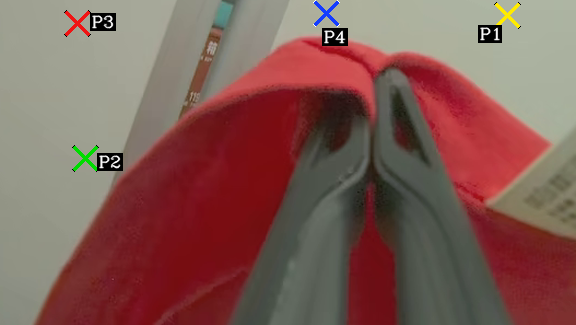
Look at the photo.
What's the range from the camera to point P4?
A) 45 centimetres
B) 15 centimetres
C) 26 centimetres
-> A) 45 centimetres
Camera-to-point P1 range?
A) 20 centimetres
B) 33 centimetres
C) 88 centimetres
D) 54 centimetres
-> D) 54 centimetres
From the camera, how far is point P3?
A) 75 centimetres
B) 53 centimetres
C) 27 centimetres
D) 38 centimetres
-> D) 38 centimetres
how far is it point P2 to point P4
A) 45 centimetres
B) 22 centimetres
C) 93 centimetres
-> B) 22 centimetres
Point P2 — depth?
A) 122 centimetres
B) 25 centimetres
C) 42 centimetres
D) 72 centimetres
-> C) 42 centimetres
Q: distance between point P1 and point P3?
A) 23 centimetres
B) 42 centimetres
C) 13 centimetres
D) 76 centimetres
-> B) 42 centimetres
